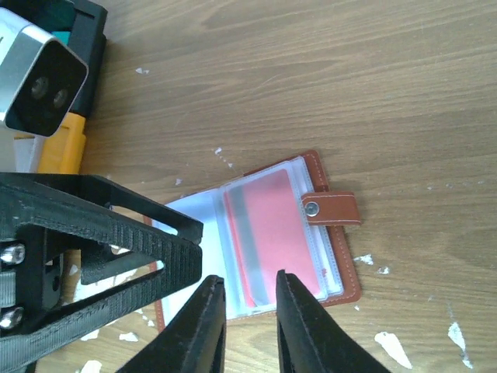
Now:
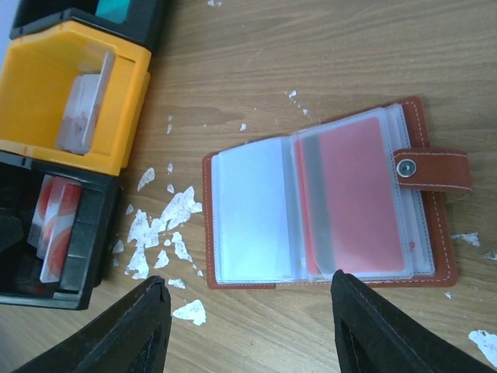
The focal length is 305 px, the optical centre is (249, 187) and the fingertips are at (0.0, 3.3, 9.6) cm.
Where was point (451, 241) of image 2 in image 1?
[353, 264]
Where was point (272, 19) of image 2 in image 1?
[194, 86]
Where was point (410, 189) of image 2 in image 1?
[317, 226]
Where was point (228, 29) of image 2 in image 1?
[156, 95]
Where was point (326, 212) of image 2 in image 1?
[255, 252]
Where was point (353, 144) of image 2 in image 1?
[270, 192]
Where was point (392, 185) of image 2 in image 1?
[303, 224]
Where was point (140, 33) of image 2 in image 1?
[74, 102]
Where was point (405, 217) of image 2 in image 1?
[316, 249]
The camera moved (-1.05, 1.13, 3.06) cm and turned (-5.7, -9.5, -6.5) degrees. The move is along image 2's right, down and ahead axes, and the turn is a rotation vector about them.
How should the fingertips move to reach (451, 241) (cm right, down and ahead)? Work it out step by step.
Match in image 1: (353, 264)
Lens distortion: small
Without the rotation = (353, 264) rotated by (5.7, 9.5, 6.5) degrees = (402, 251)
Disparity in x = 402 − 451 = -49 px
Pixels from centre = 402 − 249 = 153 px
Depth = (focal length × move right − pixels from centre × move ahead) / disparity = (305 × (-1.05) − 153 × 3.06) / (-49) = (-320.25 − 468.18) / (-49) = -788.43 / (-49) = 16.1 cm
Right of the camera = (x − centre x) × depth / focal length = (451 − 249) × 16.1 / 305 = 10.7 cm
Down from the camera = (y − centre y) × depth / focal length = (241 − 187) × 16.1 / 305 = 2.9 cm
Offset = (right, down, depth) − fingertips = (10.7, 2.9, 16.1) − (0.0, 3.3, 9.6) = (10.7, -0.4, 6.5) cm
Between the fingers? no
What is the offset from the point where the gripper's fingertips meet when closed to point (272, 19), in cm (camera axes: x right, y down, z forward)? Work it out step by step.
Match in image 1: (194, 86)
Lens distortion: small
Without the rotation = (194, 86) rotated by (5.7, 9.5, 6.5) degrees = (258, 50)
Disparity in y = 50 − 19 = 31 px
Pixels from centre = 50 − 187 = -137 px
Depth = (focal length × move down − pixels from centre × move ahead) / disparity = (305 × 1.13 − (-137) × 3.06) / 31 = (344.65 − (-419.22)) / 31 = 763.87 / 31 = 24.6 cm
Right of the camera ≈ 1.8 cm
Down from the camera ≈ -13.7 cm
Offset = (right, down, depth) − fingertips = (1.8, -13.7, 24.6) − (0.0, 3.3, 9.6) = (1.8, -17.0, 15.0) cm
Between the fingers? no
